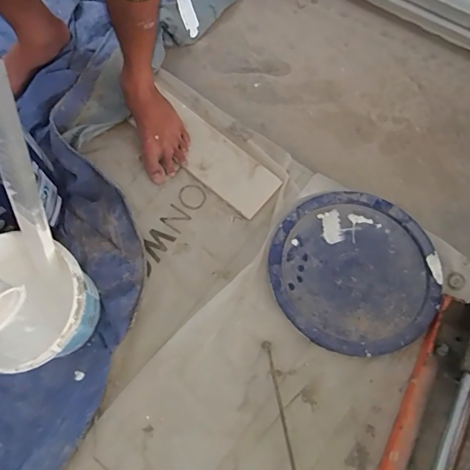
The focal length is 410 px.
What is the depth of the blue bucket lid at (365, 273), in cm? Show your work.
Opposite edges: (268, 273), (442, 273)
Physical span: about 32.3 cm
Span in pixels = 442 - 268 = 174 px
Depth = focal length * physical span / span in pixels = 410 * 32.3 / 174 = 76.1 cm
